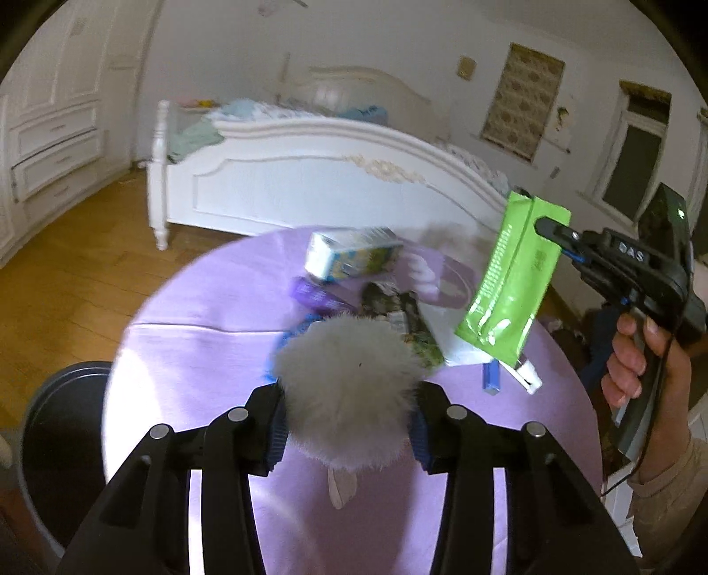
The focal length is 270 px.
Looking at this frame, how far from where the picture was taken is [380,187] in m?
1.01

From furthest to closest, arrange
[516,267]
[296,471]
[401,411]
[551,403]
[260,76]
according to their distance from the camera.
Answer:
1. [260,76]
2. [551,403]
3. [516,267]
4. [296,471]
5. [401,411]

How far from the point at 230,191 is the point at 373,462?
113.8cm

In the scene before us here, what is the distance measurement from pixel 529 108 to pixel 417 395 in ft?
10.90

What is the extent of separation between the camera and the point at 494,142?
7.759ft

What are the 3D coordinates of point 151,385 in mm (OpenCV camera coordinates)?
(-142, 65, 153)

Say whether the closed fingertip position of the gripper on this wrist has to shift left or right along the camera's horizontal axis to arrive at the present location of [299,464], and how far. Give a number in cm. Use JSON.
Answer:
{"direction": "left", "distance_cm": 3.2}

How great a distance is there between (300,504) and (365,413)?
107 mm

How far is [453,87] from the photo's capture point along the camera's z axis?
220.8cm

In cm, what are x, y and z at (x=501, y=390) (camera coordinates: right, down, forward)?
(17.3, 10.8, 26.1)

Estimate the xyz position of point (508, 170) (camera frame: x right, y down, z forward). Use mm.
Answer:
(1740, -1353, 2361)

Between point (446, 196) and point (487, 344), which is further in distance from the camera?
point (446, 196)

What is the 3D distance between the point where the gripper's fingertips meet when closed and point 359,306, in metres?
0.18

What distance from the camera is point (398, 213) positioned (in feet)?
3.58

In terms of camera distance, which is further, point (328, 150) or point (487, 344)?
point (328, 150)

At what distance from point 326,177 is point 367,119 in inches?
71.48

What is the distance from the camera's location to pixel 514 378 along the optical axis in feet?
0.92

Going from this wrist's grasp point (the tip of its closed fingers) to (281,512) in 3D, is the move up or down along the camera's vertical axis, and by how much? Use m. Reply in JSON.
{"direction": "down", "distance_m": 0.098}

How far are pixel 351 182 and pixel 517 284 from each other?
900mm

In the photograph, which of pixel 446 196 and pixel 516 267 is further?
pixel 446 196

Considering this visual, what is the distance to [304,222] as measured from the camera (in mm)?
1108

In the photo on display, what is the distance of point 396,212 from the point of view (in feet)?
3.56

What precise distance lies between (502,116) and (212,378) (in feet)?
11.00

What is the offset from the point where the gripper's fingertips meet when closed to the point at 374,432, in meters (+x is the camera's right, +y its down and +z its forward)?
(0.010, 0.013, -0.044)

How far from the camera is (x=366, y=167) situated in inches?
37.74

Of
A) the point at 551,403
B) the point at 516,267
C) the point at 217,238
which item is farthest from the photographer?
the point at 217,238

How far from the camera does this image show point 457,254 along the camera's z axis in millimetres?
1224
